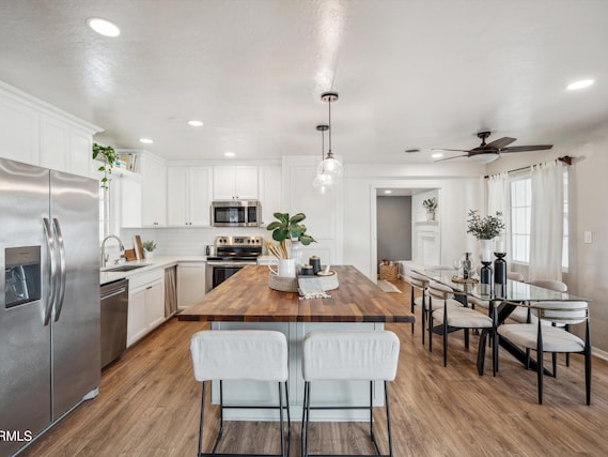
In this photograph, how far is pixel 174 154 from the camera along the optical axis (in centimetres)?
481

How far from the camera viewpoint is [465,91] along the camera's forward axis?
261cm

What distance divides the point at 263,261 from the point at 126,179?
2185 millimetres

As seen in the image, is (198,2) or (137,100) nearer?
(198,2)

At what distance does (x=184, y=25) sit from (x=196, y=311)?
5.11 ft

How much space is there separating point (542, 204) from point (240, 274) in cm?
390

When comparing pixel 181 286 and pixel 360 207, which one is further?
pixel 360 207

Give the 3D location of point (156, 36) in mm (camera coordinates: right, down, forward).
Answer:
(-831, -1075, 1800)

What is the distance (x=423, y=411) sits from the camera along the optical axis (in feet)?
7.95

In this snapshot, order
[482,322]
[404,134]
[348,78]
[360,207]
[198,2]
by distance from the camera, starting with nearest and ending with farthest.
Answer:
[198,2] < [348,78] < [482,322] < [404,134] < [360,207]

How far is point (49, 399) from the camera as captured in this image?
2063mm

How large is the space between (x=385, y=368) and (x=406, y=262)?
698cm

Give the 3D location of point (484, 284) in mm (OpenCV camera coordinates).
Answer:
(1832, 566, 3325)

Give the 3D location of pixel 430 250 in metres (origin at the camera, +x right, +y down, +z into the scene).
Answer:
(2.86, 0.51, 7.42)

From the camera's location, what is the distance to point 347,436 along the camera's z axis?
2122 millimetres

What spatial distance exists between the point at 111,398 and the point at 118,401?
10cm

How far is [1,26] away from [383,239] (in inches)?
329

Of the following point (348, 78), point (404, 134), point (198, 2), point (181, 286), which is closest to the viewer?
point (198, 2)

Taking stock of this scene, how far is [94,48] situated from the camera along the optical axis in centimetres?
191

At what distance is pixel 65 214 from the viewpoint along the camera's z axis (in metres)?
2.22

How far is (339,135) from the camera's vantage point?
3909mm

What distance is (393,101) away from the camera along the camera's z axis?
2806 mm

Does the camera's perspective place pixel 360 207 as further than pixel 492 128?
Yes
